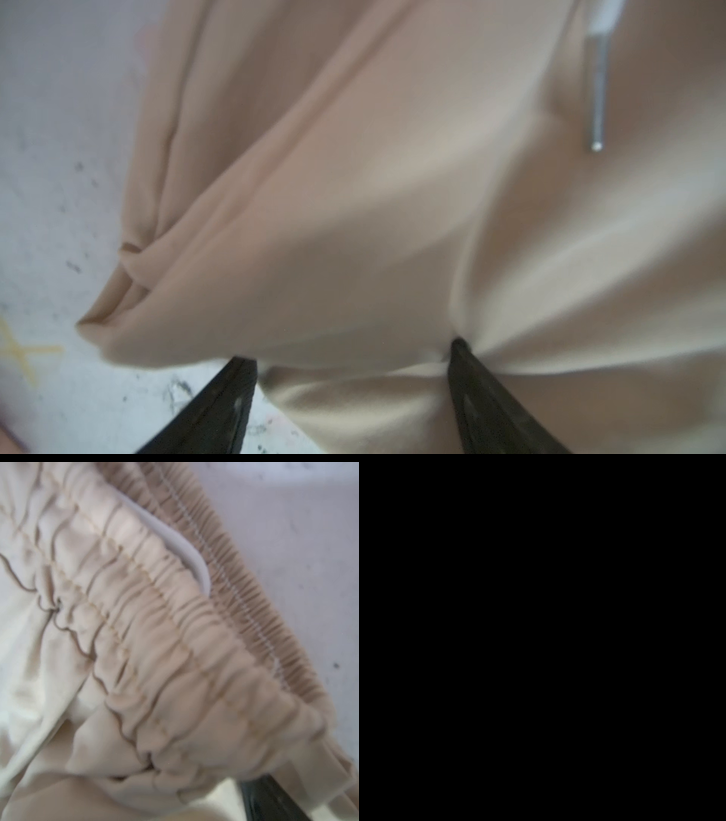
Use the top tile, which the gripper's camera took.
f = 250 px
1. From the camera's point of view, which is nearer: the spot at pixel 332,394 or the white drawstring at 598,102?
the white drawstring at 598,102
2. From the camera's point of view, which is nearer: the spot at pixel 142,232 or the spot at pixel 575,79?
the spot at pixel 575,79
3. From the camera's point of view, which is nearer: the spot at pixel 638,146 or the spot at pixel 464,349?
the spot at pixel 638,146
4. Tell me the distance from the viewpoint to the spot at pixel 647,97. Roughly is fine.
about 6cm
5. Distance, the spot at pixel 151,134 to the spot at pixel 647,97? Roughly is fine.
about 13cm
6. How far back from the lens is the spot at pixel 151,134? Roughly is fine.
about 7cm
